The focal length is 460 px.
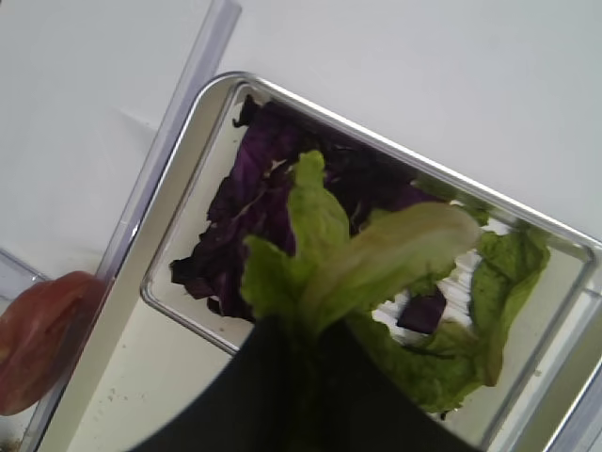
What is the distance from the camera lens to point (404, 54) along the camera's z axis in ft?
0.884

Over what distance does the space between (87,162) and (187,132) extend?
0.281ft

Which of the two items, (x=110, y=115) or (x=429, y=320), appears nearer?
(x=429, y=320)

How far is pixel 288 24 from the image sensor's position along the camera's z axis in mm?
283

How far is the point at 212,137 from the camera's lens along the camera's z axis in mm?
290

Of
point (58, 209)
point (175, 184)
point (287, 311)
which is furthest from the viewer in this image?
point (58, 209)

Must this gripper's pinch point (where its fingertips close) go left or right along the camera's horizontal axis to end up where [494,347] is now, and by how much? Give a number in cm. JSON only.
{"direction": "right", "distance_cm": 9.8}

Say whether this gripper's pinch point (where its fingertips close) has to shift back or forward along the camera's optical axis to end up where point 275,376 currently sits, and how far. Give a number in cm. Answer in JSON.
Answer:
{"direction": "back", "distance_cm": 3.7}

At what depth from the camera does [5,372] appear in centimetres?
25.6

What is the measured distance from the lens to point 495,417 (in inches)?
10.43

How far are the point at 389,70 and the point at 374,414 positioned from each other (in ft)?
0.770

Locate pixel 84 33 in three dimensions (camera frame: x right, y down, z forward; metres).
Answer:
(-0.148, -0.120, 0.311)

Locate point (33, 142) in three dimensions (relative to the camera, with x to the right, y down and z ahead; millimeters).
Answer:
(-188, -48, 323)

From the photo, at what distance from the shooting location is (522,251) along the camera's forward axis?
247mm

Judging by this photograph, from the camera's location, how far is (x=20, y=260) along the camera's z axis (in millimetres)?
329

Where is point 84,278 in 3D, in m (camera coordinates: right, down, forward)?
(-0.136, 0.041, 0.287)

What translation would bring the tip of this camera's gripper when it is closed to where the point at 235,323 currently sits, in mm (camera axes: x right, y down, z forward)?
(-44, 39, 177)

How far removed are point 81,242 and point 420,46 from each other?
0.255m

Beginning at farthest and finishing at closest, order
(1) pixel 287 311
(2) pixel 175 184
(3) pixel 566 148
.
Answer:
(2) pixel 175 184 → (3) pixel 566 148 → (1) pixel 287 311

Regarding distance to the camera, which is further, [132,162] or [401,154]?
[132,162]

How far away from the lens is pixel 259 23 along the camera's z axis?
0.287 m

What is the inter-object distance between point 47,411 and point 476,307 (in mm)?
277

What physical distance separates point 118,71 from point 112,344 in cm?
18.3

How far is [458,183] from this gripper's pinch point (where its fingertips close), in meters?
0.145

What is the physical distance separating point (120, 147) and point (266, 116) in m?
0.112

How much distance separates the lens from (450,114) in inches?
10.44

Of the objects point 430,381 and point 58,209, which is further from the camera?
point 58,209
